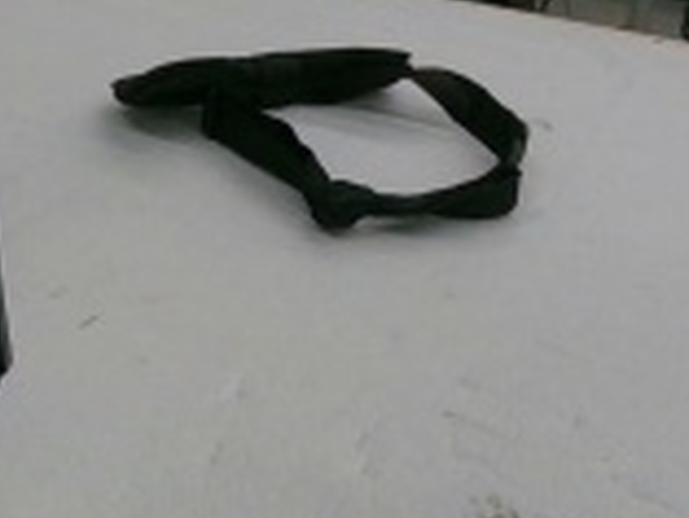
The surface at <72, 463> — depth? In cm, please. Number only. 18.4
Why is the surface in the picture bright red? It isn't red; it's whitish grey.
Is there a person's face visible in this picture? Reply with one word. No
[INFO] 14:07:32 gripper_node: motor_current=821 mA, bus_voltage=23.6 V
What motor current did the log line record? 821 mA
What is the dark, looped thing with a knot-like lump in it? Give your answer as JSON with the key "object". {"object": "fabric strap or band"}
